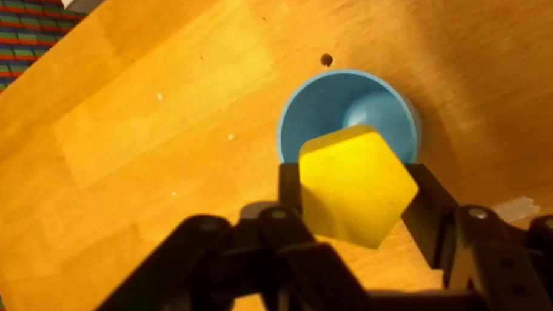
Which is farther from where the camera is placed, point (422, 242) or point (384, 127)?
point (384, 127)

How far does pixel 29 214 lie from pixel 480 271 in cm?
57.7

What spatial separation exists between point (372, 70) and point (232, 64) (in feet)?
0.408

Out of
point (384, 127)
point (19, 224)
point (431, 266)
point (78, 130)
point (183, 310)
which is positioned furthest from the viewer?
point (19, 224)

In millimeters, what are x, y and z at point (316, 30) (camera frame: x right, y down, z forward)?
(31, -98, 347)

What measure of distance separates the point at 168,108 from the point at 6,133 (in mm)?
263

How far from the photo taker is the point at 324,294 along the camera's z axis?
3.37 inches

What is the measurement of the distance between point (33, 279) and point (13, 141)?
0.176 meters

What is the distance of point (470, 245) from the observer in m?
0.104

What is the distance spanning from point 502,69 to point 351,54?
104 millimetres

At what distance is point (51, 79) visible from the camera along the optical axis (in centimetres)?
49.9

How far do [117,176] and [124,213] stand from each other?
40 mm

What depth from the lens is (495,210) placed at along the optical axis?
0.294 metres

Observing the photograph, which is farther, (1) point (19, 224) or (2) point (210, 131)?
(1) point (19, 224)

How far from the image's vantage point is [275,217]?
122 millimetres

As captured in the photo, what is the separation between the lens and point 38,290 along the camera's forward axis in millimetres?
564

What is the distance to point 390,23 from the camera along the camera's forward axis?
12.57 inches

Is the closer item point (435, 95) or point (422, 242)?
point (422, 242)

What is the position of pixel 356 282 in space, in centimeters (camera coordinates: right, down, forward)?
(1.6, 2.6, 9.0)

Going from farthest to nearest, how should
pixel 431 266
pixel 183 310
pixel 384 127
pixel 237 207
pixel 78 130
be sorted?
pixel 78 130 → pixel 237 207 → pixel 384 127 → pixel 431 266 → pixel 183 310

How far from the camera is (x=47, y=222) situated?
537 mm

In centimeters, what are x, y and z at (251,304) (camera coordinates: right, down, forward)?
(-2.3, 13.9, 41.4)

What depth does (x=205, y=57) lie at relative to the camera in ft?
1.312
